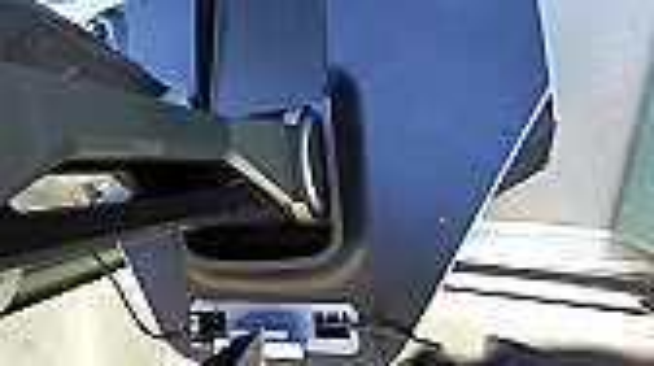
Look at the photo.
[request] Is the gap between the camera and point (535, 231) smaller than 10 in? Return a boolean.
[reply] false
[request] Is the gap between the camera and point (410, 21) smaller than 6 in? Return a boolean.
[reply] false
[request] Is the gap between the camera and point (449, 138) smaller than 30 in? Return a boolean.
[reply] true
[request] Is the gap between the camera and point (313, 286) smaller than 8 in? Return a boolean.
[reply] false
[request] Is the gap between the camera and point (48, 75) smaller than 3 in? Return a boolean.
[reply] false
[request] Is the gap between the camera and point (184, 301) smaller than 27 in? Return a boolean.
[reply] true
